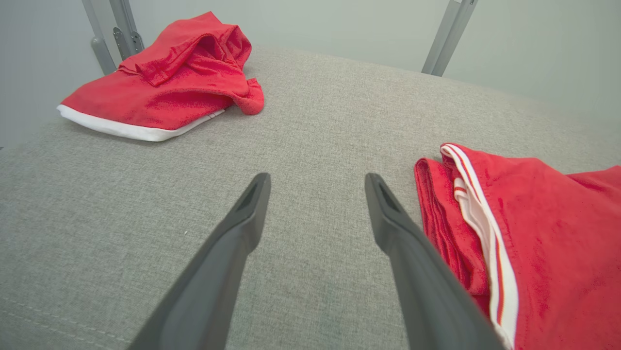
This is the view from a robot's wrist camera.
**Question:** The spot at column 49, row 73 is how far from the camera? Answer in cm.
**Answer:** ~58 centimeters.

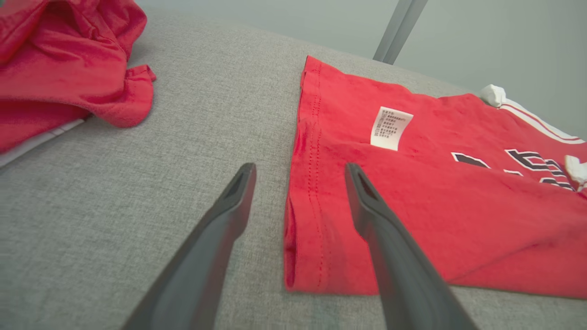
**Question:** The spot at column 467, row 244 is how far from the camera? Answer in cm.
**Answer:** ~14 centimeters.

